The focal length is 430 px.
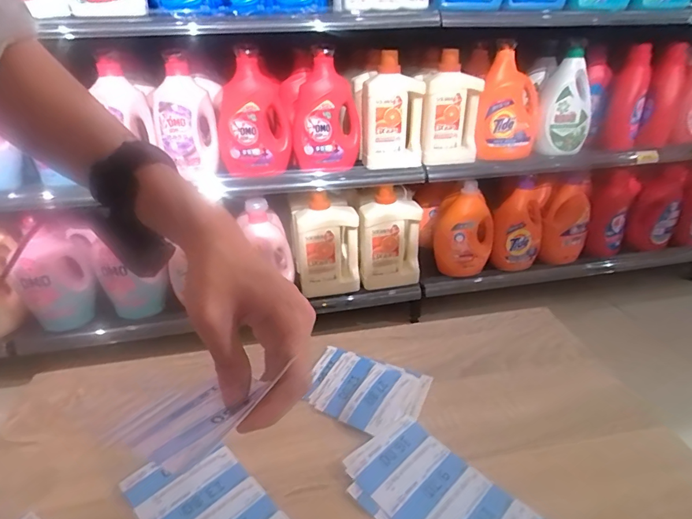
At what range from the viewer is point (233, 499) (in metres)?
0.339

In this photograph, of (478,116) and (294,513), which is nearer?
(294,513)

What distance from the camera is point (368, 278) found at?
1.389m

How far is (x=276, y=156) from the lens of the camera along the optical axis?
46.50 inches

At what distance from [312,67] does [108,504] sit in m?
1.129

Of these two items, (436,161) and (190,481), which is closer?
(190,481)

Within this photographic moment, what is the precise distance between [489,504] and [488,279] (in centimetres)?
135.7

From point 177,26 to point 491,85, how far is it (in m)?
0.945

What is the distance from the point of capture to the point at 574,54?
1.373 m

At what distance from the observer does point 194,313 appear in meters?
0.261

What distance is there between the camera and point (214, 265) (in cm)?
26.5

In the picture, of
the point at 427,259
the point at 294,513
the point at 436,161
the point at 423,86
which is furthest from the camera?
the point at 427,259

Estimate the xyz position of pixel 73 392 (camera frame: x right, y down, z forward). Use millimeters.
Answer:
(-273, 133, 431)

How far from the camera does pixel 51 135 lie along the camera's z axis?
0.302m

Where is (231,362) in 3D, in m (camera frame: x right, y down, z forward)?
(-0.069, 0.062, 0.261)

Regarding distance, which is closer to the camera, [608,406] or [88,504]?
[88,504]

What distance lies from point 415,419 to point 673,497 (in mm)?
206

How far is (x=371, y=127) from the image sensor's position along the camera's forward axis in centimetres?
123.3

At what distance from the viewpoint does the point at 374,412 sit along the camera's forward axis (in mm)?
406

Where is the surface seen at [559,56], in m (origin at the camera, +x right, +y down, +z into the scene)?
(0.687, -0.654, 1.389)

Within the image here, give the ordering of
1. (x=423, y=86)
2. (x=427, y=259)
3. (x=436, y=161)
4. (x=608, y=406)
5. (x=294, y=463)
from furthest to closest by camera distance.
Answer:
1. (x=427, y=259)
2. (x=436, y=161)
3. (x=423, y=86)
4. (x=608, y=406)
5. (x=294, y=463)

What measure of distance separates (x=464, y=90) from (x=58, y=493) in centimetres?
125.1

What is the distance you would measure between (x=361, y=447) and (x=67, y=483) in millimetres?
241
